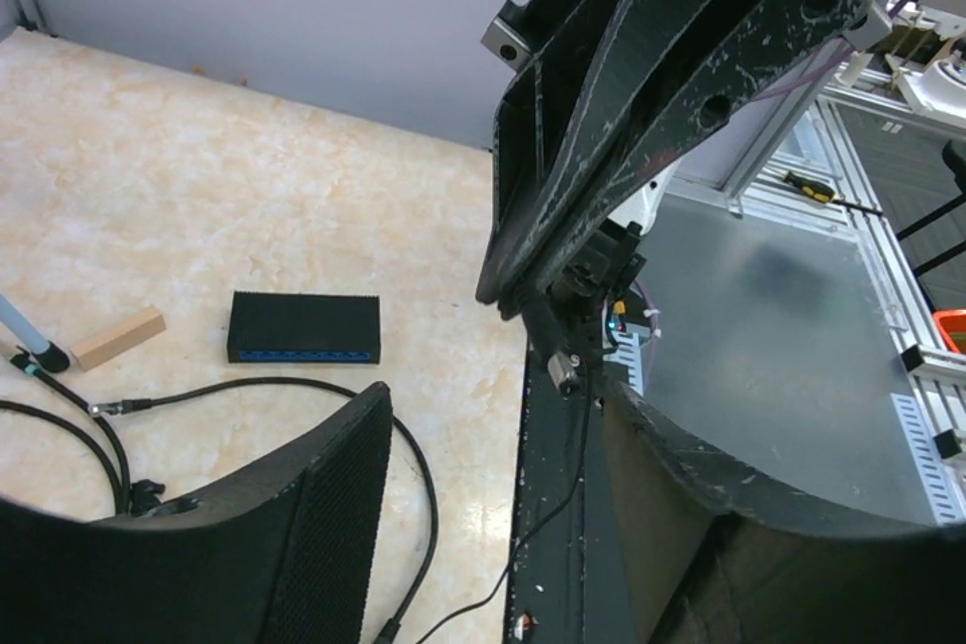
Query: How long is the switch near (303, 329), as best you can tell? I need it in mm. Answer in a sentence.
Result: The length of the switch near (303, 329) is about 137 millimeters.
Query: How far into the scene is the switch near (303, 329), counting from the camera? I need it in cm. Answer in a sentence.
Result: The camera sees the switch near (303, 329) at a depth of 55.5 centimeters.
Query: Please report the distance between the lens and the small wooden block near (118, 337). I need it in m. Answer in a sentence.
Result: Seen from the camera, the small wooden block near (118, 337) lies at a depth of 0.508 meters.
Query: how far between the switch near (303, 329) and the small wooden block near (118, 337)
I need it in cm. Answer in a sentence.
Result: The real-world distance between the switch near (303, 329) and the small wooden block near (118, 337) is approximately 15.7 centimeters.
